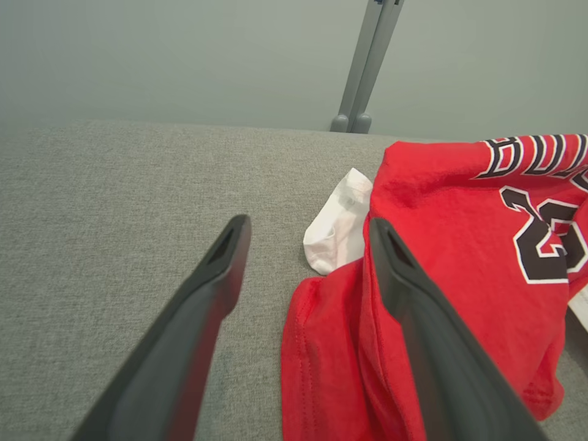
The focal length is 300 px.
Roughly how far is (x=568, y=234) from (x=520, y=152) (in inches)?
2.46

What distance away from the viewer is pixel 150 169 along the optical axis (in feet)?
0.798

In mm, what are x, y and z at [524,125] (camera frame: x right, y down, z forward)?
(604, -248, 743)

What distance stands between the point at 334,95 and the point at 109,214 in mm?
505

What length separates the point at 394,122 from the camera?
67.9cm

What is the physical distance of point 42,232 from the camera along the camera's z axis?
0.628 ft

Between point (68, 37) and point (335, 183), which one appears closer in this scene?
point (335, 183)

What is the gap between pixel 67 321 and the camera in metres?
0.160

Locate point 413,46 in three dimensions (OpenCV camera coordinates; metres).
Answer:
(0.229, -0.333, 0.548)

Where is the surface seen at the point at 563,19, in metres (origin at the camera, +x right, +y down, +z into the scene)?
(0.531, -0.396, 0.532)

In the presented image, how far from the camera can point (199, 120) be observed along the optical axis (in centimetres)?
56.1

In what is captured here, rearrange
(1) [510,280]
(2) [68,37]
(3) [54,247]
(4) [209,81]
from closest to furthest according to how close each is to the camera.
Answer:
(1) [510,280] < (3) [54,247] < (2) [68,37] < (4) [209,81]

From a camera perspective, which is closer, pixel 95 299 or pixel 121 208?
pixel 95 299

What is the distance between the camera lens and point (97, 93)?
1.549ft

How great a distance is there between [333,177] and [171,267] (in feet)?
0.514

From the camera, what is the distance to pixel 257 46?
483mm

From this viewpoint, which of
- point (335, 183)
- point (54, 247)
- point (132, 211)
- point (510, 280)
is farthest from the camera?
point (335, 183)

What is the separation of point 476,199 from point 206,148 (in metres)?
0.224

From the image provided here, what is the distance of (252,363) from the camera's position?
16.1 cm

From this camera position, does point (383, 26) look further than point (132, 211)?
Yes

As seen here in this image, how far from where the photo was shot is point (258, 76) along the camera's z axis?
20.67 inches

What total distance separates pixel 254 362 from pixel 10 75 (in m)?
0.554

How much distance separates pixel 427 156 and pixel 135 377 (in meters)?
0.190
